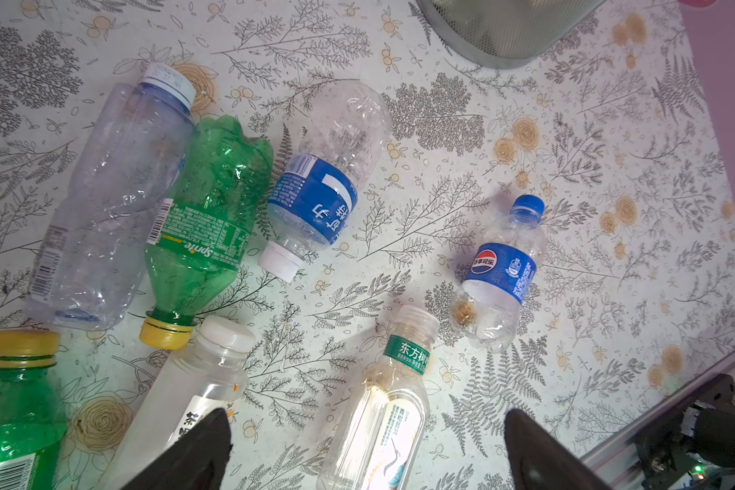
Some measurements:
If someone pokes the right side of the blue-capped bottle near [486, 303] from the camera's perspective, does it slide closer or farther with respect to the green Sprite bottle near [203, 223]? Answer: closer
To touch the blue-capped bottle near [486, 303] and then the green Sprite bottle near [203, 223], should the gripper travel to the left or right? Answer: left
